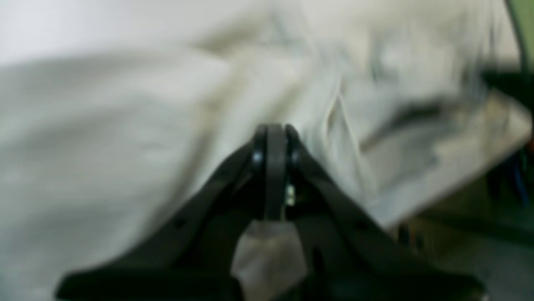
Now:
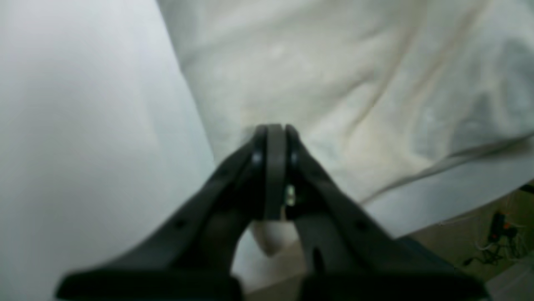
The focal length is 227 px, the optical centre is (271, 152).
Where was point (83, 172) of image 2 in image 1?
out of view
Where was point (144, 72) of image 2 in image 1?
out of view
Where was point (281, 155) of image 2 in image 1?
on the gripper
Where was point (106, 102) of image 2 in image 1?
out of view
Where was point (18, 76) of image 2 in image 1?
out of view
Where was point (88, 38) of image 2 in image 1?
out of view
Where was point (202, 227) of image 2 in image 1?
on the gripper
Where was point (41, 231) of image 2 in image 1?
out of view
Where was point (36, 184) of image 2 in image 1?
out of view
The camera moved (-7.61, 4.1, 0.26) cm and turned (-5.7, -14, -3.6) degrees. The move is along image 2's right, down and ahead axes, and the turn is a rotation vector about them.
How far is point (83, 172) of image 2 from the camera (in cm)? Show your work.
Match in image 1: out of view, so can't triangulate
Depth: about 12.9 cm
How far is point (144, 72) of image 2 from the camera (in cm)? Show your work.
Match in image 1: out of view, so can't triangulate
Depth: about 12.4 cm
